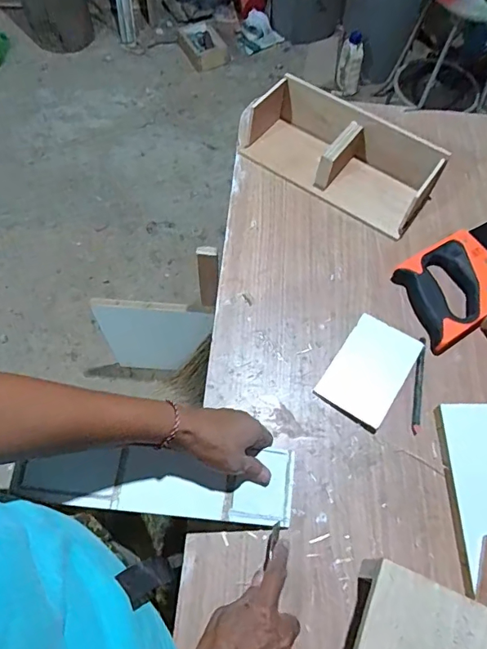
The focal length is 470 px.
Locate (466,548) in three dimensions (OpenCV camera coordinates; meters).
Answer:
(0.215, 0.217, 0.456)

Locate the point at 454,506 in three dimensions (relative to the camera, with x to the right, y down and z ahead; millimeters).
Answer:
(215, 185, 480)

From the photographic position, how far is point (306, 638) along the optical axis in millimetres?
431

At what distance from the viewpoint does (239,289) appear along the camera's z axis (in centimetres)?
59.2

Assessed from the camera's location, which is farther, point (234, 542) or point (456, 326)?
point (456, 326)

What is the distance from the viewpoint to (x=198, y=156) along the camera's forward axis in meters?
1.67

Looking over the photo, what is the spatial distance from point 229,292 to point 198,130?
52.91 inches

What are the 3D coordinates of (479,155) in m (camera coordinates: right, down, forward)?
(0.366, -0.262, 0.733)

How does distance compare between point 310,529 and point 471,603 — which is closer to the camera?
point 471,603

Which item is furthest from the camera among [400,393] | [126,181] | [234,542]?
[126,181]

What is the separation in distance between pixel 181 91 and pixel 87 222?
722 mm

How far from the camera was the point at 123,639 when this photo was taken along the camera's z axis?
0.28m

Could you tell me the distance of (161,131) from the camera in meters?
1.76

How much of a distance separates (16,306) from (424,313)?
4.087ft

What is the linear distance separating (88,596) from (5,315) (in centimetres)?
131.9

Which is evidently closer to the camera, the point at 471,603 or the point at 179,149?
the point at 471,603

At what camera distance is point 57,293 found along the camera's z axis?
57.08 inches

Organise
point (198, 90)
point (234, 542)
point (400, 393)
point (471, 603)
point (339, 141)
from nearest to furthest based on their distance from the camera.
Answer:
point (471, 603)
point (234, 542)
point (400, 393)
point (339, 141)
point (198, 90)

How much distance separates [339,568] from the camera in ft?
1.49

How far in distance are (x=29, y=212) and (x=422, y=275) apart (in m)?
1.39

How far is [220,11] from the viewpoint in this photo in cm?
208.8

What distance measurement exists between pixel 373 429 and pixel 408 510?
86 mm

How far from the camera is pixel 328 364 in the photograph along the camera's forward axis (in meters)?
0.55
